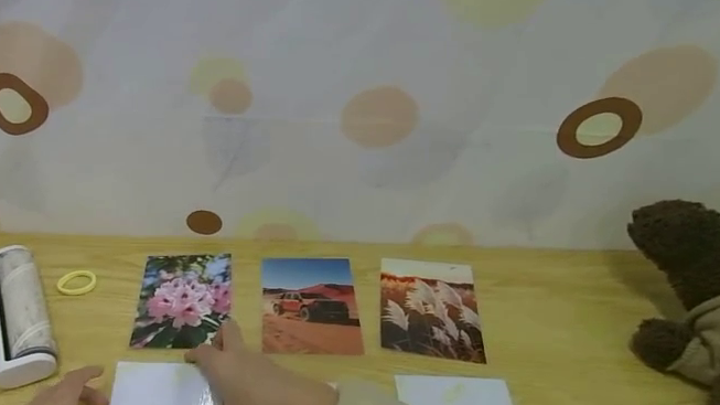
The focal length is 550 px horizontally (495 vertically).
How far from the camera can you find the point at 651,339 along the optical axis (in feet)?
1.882

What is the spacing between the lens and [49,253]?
59.5cm

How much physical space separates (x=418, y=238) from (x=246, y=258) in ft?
0.675

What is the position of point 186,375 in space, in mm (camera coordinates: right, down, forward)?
(-158, 177, 474)

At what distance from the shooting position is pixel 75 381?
0.400 meters

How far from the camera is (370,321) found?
1.908ft

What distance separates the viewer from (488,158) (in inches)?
24.86

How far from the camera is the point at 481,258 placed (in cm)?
69.1

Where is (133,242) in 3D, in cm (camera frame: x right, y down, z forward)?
(-27.6, 5.2, 63.2)

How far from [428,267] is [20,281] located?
0.452 metres

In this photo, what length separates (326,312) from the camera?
58.3 centimetres

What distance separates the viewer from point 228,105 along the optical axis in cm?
54.4

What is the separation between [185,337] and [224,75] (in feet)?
0.955

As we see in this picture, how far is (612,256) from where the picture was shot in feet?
2.403

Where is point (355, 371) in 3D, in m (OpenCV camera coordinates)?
(-0.004, 0.178, 0.519)

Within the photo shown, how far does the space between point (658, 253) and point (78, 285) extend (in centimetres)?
61.0

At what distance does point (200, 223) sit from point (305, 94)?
0.223 metres
